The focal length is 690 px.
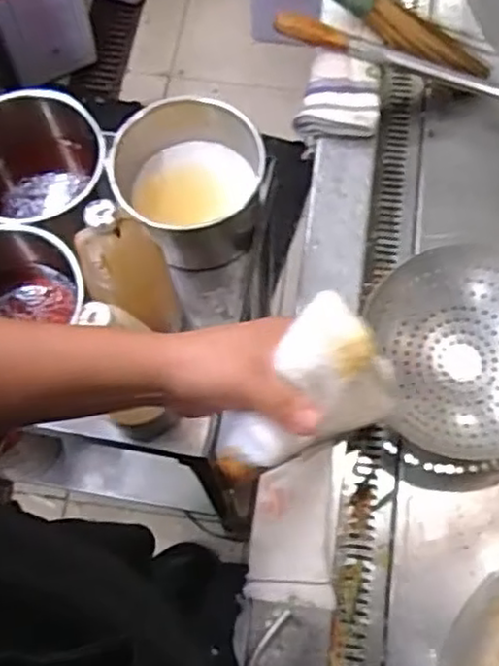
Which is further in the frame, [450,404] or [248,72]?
[248,72]

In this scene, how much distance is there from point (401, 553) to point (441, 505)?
77 millimetres

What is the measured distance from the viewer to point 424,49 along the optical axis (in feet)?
3.291

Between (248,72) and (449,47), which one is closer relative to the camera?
(449,47)

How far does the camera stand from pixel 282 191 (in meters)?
1.869

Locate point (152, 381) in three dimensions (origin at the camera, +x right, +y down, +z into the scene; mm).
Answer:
(-62, 32, 442)

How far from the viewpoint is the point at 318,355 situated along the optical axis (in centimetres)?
42.3

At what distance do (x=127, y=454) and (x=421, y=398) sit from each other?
717 mm

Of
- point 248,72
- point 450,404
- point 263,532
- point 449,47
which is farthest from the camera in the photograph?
point 248,72

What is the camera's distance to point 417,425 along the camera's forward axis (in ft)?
2.584

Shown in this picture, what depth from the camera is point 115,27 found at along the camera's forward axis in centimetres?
210.6

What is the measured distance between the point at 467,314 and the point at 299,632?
0.432 m

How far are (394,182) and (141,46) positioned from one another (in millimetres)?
1355

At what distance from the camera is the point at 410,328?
85.0 cm

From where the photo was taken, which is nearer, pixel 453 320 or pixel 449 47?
pixel 453 320

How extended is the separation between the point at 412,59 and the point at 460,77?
8.2cm

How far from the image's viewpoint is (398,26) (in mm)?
995

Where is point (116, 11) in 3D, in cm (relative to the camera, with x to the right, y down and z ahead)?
(-39.1, -94.8, 213.5)

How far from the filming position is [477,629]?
704 millimetres

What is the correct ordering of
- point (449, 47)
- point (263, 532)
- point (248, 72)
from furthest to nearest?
point (248, 72) → point (449, 47) → point (263, 532)

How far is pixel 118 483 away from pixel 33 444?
197 millimetres

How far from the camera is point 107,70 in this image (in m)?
2.029

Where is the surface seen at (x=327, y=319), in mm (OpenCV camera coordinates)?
(50, -7, 435)
